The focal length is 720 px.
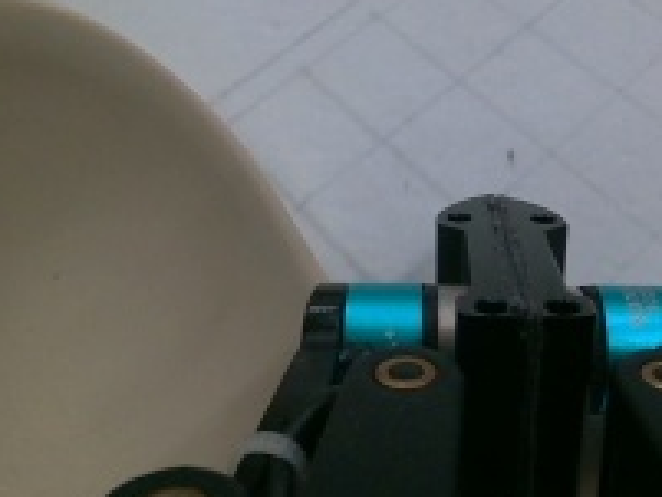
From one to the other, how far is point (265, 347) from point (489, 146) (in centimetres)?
5.7

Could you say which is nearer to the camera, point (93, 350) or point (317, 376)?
point (317, 376)

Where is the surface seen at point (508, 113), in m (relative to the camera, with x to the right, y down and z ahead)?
(0.034, -0.025, 0.131)

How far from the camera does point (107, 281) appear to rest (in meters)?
0.111

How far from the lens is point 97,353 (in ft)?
0.348

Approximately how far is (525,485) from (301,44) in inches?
3.95

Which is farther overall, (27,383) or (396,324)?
(27,383)

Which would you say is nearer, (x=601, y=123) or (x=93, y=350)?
(x=93, y=350)

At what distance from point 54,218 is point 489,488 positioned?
78 millimetres

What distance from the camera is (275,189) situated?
121 millimetres

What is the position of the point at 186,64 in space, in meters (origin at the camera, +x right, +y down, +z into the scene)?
(-0.029, -0.038, 0.149)

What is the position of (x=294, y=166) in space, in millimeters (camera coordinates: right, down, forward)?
(-6, -15, 133)

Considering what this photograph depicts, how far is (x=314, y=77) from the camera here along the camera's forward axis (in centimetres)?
14.2

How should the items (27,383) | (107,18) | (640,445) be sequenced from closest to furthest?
(640,445) → (27,383) → (107,18)

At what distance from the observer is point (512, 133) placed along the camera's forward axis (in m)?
0.129

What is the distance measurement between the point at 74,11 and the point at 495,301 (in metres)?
0.114

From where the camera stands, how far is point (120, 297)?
0.109 m

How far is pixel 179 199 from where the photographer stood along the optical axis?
0.117 metres

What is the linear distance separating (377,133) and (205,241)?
0.041 meters

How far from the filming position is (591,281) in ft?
0.371

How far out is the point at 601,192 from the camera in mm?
120

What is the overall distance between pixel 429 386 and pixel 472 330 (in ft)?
0.034

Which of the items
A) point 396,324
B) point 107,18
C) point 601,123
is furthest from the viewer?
point 107,18
